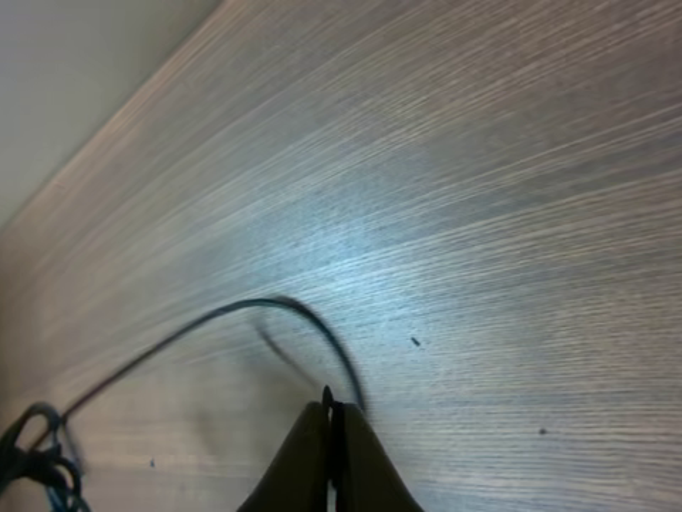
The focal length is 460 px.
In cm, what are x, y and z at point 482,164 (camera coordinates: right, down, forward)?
(7.6, -4.9, 24.8)

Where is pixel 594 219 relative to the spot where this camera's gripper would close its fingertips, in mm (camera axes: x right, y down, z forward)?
(121, -52, 122)

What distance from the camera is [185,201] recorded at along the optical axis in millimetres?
419

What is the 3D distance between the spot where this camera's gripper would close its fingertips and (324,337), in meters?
0.233

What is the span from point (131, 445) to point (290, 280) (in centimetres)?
33.2

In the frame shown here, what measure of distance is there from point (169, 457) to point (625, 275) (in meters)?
0.444

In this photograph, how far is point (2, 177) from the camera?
58.0cm

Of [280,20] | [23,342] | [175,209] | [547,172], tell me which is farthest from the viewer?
[23,342]

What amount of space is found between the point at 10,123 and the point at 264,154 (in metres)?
0.315

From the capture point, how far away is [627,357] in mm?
213

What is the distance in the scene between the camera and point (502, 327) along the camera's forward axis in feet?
0.813

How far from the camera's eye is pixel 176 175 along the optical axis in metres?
0.426

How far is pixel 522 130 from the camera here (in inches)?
9.24

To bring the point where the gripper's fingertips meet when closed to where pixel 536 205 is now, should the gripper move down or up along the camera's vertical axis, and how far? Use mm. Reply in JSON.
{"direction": "up", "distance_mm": 60}

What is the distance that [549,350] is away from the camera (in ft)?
0.767

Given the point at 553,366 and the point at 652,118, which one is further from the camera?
the point at 553,366

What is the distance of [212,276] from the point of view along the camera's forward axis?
1.319ft

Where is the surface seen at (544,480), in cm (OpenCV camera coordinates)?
(10.6, 11.6, 23.9)

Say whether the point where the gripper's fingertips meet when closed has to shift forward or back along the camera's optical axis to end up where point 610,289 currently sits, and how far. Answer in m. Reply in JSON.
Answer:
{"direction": "forward", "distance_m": 0.120}

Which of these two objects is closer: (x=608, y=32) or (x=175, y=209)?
(x=608, y=32)

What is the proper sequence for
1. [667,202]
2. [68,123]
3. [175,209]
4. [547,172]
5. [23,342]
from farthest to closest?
[23,342], [68,123], [175,209], [547,172], [667,202]

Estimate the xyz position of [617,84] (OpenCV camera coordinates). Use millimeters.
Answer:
(125, -77, 208)

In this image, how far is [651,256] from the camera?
0.204 meters

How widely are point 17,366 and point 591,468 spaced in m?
0.847

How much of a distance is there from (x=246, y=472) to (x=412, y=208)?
0.272 metres

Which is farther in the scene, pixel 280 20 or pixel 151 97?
pixel 151 97

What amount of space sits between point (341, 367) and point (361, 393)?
0.022 meters
